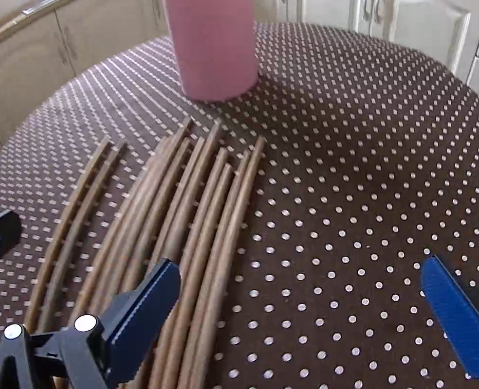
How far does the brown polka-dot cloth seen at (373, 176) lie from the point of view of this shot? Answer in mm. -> Approx. 191 millimeters
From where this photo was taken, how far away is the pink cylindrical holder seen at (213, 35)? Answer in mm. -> Approx. 230 millimeters
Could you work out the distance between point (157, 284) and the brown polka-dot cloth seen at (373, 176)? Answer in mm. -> Approx. 158 millimeters
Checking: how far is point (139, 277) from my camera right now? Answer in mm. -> Approx. 167 millimeters
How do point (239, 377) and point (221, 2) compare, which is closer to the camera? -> Point (239, 377)
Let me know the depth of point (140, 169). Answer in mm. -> Approx. 229 millimeters
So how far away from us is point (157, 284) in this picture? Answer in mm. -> Approx. 100 millimeters
